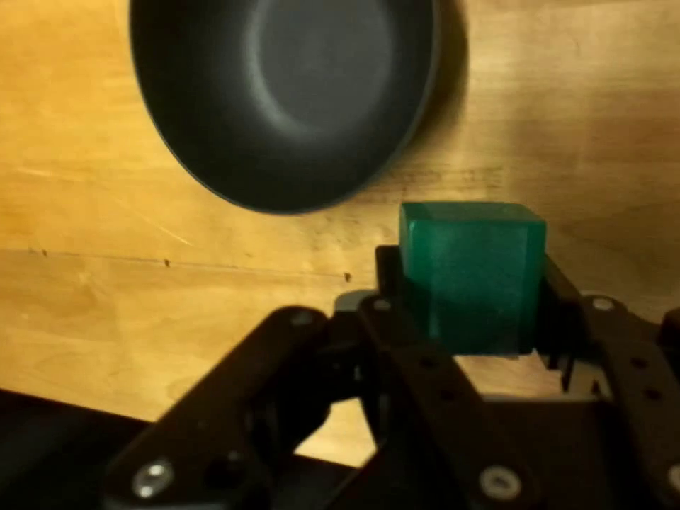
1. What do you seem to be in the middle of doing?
I seem to be moving a green block, perhaps to put it in the dark bowl.
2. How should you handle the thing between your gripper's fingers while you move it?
Keep a steady, even grip on the block so it doesn't slip or twist.
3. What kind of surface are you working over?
I'm working over a light, yellowish wooden surface with a few marks on it.
4. Depth check: is point (162, 346) in front of the green block near (472, 272) from the camera's point of view? True or false?
false
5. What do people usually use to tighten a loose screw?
A screwdriver
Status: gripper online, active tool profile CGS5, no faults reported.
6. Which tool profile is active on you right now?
CGS5
